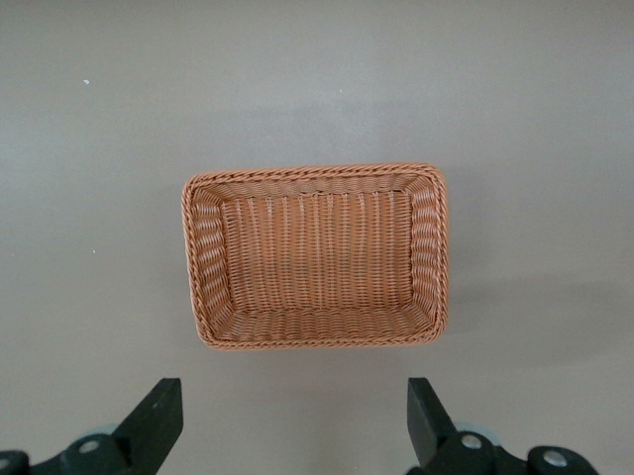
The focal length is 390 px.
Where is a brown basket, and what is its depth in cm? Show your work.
Position in the image: (309, 256)
Edges: (188, 262), (446, 252)
Size in the image = √((446 − 188)² + (262 − 252)²) = 258 px
Actual size ≈ 34.0 cm
Distance from the camera = focal length × actual size / size in the image = 390 × 34.0 / 258 = 51.4 cm
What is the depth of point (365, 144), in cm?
53.8
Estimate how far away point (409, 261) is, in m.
0.560
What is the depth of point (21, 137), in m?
0.549
